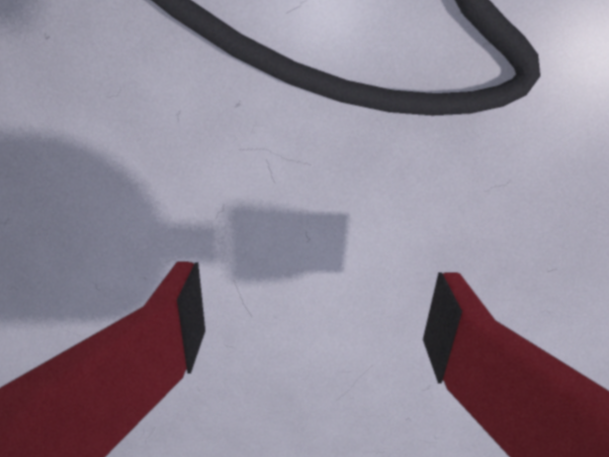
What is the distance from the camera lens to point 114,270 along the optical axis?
0.148 m

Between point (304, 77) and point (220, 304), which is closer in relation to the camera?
point (304, 77)

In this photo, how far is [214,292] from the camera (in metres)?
0.152

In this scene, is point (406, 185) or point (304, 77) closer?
point (304, 77)

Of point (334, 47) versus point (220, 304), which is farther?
point (220, 304)

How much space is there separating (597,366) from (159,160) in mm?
193

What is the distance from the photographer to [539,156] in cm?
12.5

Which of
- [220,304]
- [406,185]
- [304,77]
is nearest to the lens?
[304,77]

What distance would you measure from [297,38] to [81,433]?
0.350 ft

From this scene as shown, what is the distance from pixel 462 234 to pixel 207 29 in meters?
0.104

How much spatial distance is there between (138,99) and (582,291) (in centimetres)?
17.0

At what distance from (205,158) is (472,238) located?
0.315ft

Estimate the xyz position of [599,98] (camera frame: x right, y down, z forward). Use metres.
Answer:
(0.087, -0.038, 0.117)

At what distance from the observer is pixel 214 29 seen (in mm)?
104

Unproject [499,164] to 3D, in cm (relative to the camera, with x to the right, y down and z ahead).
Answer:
(6.3, -2.0, 12.7)

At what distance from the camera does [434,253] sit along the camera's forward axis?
14.2 centimetres

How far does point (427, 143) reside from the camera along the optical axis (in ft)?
0.407

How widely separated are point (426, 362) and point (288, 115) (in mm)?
118

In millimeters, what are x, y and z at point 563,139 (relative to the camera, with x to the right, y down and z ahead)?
(80, -27, 123)

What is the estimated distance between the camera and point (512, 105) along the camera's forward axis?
118 millimetres

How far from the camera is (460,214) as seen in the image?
135 mm

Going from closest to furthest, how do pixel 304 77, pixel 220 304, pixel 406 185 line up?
pixel 304 77, pixel 406 185, pixel 220 304

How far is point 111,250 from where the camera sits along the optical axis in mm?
144
